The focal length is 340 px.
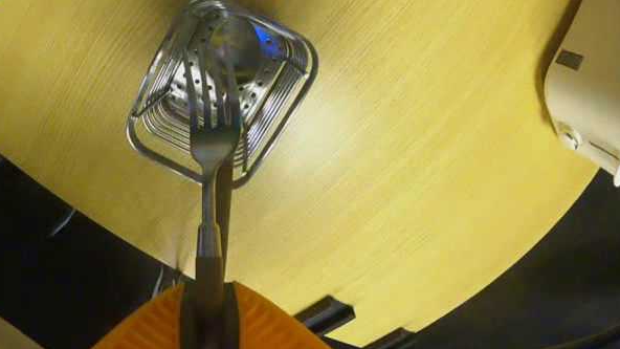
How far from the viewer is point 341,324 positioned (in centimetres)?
36.0

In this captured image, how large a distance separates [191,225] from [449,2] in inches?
12.82

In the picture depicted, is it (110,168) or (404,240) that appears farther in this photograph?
(404,240)

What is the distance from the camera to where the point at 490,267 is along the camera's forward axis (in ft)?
1.336

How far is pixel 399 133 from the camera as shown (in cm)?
29.1

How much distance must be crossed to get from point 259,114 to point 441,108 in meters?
0.164

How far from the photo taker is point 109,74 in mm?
222

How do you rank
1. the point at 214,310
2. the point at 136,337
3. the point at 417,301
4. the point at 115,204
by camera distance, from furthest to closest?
the point at 417,301 > the point at 115,204 > the point at 214,310 > the point at 136,337

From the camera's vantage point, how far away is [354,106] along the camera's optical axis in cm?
27.1

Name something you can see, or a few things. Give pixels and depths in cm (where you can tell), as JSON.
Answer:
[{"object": "spoon bowl", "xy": [235, 42]}, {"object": "white toaster", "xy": [614, 84]}, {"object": "metal fork", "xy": [214, 126]}, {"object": "square wire cutlery holder", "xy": [163, 126]}, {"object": "wooden table", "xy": [404, 79], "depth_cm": 27.1}]

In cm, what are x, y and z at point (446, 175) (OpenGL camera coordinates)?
(13.6, -0.3, -32.1)

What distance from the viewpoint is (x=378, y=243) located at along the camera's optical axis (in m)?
0.337

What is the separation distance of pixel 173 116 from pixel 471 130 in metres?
0.270

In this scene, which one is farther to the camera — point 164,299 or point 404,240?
point 404,240

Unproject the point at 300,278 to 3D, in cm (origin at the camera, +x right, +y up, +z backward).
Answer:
(-0.5, -11.9, -33.3)

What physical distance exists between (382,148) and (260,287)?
0.630 ft

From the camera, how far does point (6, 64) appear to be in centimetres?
19.2

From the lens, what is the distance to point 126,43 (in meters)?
0.214
